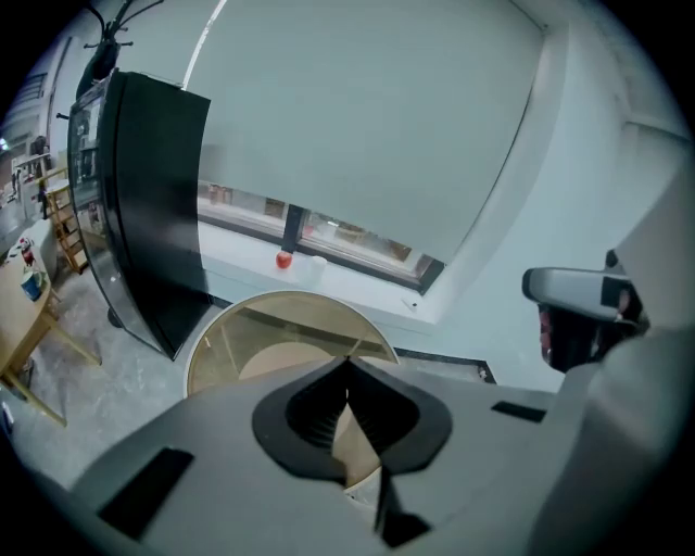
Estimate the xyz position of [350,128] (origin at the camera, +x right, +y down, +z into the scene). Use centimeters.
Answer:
(1.4, -61.1, 53.5)

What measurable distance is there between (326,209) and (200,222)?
858 millimetres

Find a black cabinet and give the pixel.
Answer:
(152, 217)

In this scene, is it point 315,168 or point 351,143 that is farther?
point 315,168

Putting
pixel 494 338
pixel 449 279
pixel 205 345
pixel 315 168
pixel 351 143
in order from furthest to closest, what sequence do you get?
pixel 494 338
pixel 449 279
pixel 315 168
pixel 351 143
pixel 205 345

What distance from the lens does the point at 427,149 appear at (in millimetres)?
562

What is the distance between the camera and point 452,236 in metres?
0.781

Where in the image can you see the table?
(292, 316)

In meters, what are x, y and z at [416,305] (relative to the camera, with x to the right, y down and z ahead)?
(0.407, 0.165, 0.907)

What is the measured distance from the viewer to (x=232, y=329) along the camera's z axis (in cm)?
45.4

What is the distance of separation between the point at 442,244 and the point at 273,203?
1.041m

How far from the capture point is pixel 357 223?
76.1 centimetres

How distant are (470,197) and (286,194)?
2.969 feet

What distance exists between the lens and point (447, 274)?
35.01 inches

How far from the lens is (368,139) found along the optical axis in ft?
1.829

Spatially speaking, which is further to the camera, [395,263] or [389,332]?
[395,263]

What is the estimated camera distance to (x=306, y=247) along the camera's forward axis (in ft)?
3.094

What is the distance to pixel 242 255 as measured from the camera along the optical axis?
74.6 cm

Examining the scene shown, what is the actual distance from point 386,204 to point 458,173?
0.391 meters
